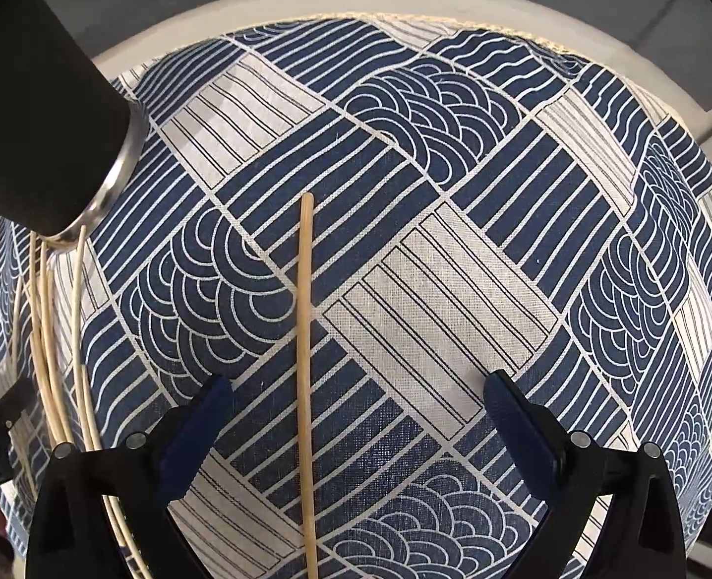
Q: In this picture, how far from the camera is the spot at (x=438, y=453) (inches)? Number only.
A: 4.1
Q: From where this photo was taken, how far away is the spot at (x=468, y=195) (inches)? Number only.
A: 4.8
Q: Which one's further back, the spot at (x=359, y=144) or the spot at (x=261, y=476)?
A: spot at (x=359, y=144)
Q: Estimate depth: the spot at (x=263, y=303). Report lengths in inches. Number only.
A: 4.6
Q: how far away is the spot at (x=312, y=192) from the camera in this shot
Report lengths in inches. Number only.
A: 4.8
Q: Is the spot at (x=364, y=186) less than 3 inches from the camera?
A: no
